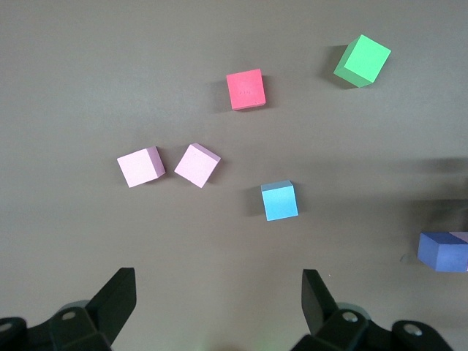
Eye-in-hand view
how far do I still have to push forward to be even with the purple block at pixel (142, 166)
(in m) 0.373 m
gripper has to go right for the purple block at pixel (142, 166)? nope
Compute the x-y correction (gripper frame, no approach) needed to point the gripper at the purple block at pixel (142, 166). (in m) left: 0.167 m; up: 0.053 m
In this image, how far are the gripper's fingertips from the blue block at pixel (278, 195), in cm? 38.4 cm
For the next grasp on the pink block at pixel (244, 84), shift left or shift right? right
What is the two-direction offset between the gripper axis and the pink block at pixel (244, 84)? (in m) right: 0.024 m; up: 0.199 m
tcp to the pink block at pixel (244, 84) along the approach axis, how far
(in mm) 358 mm
